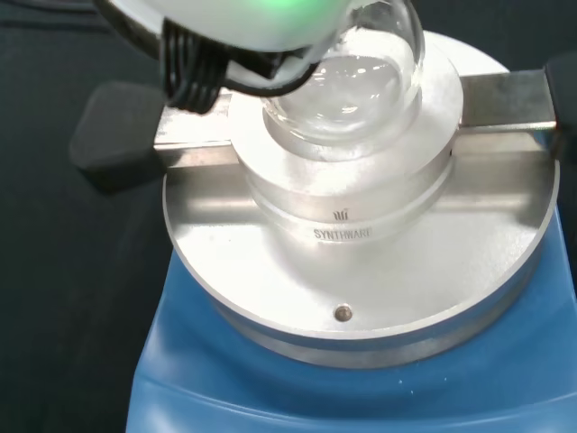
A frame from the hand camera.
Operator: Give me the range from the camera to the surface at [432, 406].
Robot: 18.1 cm
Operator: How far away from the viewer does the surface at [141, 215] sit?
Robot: 29.4 cm
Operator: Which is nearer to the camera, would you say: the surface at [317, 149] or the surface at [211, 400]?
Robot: the surface at [317, 149]
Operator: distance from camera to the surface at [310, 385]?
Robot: 19.6 cm
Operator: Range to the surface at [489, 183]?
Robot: 18.6 cm
